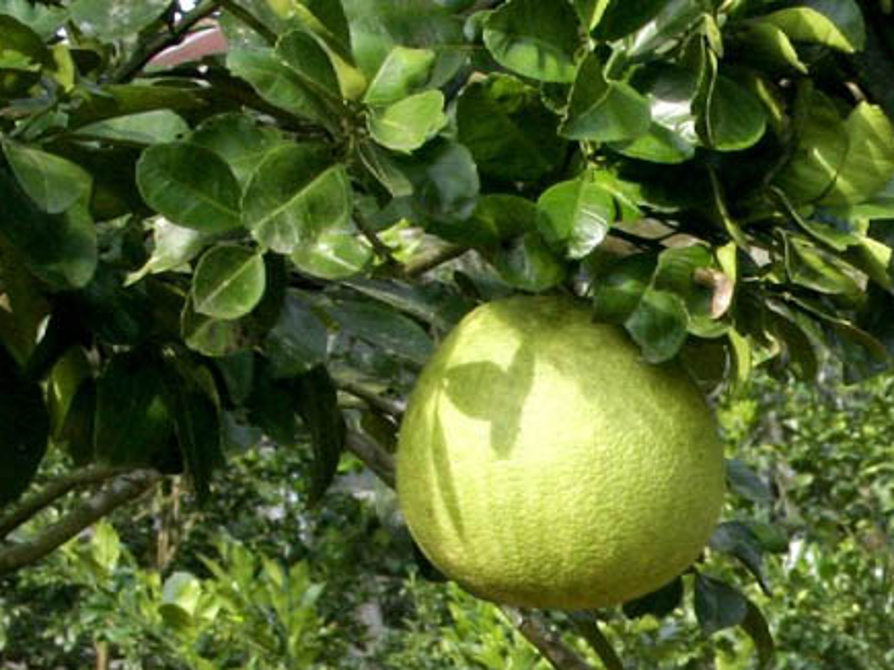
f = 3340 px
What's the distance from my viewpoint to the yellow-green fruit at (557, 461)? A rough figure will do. 1.5 metres
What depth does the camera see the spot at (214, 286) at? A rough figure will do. 1.4 metres
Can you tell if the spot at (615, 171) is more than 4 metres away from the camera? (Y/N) N
